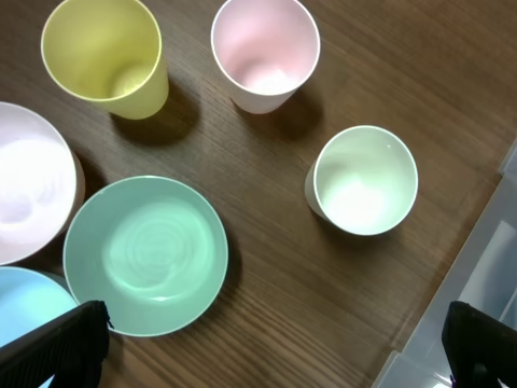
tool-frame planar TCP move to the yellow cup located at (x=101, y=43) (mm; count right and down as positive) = (-139, -59)
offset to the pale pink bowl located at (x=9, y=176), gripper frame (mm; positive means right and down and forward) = (-229, 43, 200)
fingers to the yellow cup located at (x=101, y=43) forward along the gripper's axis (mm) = 227
